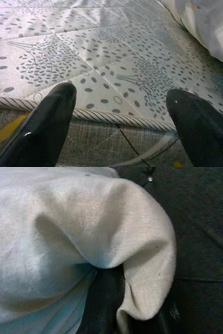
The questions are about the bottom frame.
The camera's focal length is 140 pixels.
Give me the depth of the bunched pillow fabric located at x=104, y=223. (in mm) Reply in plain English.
Its depth is about 59mm.
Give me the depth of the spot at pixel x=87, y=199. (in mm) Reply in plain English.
Its depth is about 58mm.
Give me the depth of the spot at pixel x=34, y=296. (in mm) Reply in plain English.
Its depth is about 62mm.
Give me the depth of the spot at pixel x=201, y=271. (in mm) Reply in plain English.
Its depth is about 185mm.
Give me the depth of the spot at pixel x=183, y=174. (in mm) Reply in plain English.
Its depth is about 210mm.
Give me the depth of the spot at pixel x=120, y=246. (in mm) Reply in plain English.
Its depth is about 63mm.
